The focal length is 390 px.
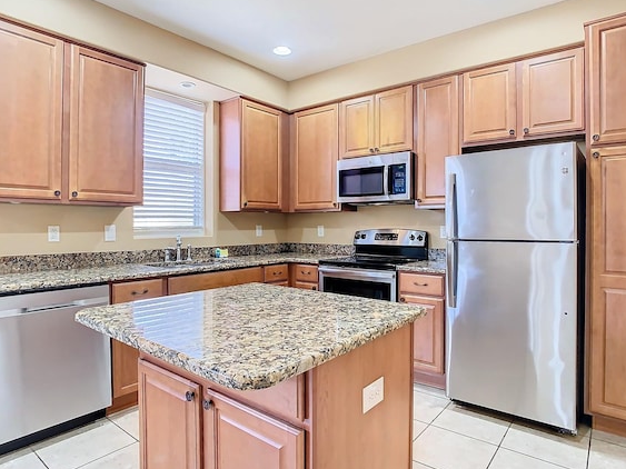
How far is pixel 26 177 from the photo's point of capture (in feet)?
7.60

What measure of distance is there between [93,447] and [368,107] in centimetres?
314

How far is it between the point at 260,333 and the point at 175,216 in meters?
2.70

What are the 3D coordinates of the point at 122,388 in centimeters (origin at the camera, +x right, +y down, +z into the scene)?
(-120, 97, 253)

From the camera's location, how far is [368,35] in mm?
3049

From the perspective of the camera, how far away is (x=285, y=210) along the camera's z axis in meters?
4.07

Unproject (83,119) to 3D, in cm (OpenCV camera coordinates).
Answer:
(-147, -74, 253)

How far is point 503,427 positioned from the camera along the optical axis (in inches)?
94.5

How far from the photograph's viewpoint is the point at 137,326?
1239 mm

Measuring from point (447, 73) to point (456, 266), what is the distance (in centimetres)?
153

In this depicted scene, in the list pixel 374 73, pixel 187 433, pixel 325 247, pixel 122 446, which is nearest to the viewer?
pixel 187 433

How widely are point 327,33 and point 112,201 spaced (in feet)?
6.64

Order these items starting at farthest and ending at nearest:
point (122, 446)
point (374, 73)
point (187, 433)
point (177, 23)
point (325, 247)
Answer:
point (325, 247) > point (374, 73) > point (177, 23) > point (122, 446) > point (187, 433)

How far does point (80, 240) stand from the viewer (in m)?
2.81

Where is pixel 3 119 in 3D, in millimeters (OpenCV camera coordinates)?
(-1730, -646, 2217)

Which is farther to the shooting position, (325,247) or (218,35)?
(325,247)

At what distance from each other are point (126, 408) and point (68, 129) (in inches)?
71.7

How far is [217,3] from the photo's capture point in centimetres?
259

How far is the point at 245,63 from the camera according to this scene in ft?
11.8

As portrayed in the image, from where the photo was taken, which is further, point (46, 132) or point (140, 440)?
point (46, 132)

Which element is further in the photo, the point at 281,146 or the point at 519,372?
the point at 281,146

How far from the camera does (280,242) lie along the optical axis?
441 cm

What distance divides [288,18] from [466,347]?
2.59 m
